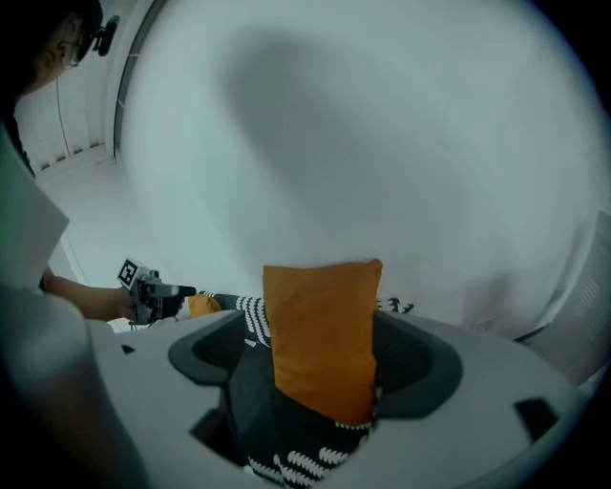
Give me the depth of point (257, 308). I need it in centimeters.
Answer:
62.7
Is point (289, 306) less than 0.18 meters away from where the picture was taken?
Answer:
No
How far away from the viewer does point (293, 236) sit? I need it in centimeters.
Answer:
39.4
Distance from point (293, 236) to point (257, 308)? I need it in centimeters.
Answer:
45.2
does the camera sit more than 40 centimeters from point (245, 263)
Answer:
Yes
